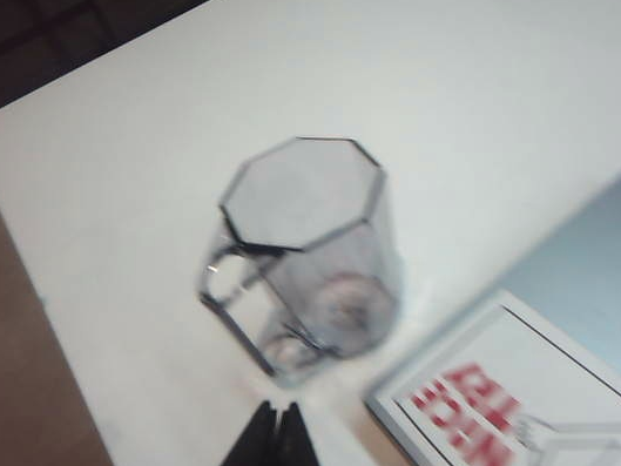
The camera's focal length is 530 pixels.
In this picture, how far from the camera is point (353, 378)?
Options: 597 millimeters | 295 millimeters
295 millimeters
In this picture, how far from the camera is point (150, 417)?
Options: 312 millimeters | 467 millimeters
312 millimeters
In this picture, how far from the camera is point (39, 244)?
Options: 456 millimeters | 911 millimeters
456 millimeters
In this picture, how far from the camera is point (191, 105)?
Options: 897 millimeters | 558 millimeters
558 millimeters
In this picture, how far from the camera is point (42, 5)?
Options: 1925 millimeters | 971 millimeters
1925 millimeters
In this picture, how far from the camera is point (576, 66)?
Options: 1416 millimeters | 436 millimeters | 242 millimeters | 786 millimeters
436 millimeters
